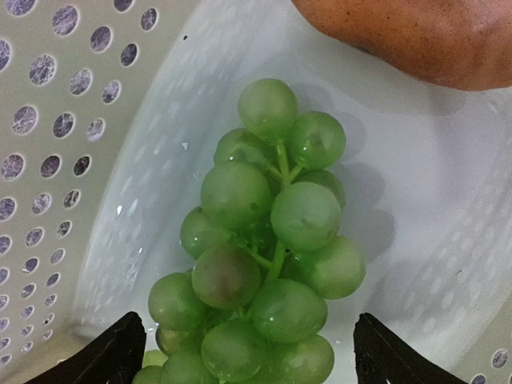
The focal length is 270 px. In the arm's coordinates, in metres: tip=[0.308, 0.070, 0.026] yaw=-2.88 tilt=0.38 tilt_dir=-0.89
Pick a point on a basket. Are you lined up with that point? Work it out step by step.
Basket: pixel (122, 90)
Going straight down, the gripper lands at: (254, 314)
Gap right in the picture: about -0.046 m
Gap up in the picture: about 0.090 m
Picture right, in the arm's axes = (cos(yaw), sin(yaw)) = (cos(-2.88), sin(-2.88)) = (-0.966, -0.259)
Picture up, in the arm's axes = (-sin(yaw), cos(yaw)) = (0.259, -0.966)
Move = gap right * picture right + gap up * picture up = -0.046 * (-0.966, -0.259) + 0.090 * (0.259, -0.966) = (0.068, -0.075) m
New position = tip + move = (0.308, 0.070) + (0.068, -0.075) = (0.376, -0.005) m
Length of the move = sqrt(0.068^2 + (-0.075)^2) = 0.101 m
Lined up (within 0.02 m)? 0.101 >= 0.02, so no
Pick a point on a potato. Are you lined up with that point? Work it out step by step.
Potato: pixel (454, 43)
Going straight down, the gripper lands at: (254, 314)
Gap right in the picture: about 0.058 m
Gap up in the picture: about 0.093 m
Picture right, in the arm's axes = (cos(yaw), sin(yaw)) = (cos(-2.88), sin(-2.88)) = (-0.966, -0.259)
Picture up, in the arm's axes = (-sin(yaw), cos(yaw)) = (0.259, -0.966)
Move = gap right * picture right + gap up * picture up = 0.058 * (-0.966, -0.259) + 0.093 * (0.259, -0.966) = (-0.032, -0.105) m
New position = tip + move = (0.308, 0.070) + (-0.032, -0.105) = (0.276, -0.035) m
Length of the move = sqrt((-0.032)^2 + (-0.105)^2) = 0.110 m
Lined up (within 0.02 m)? 0.110 >= 0.02, so no
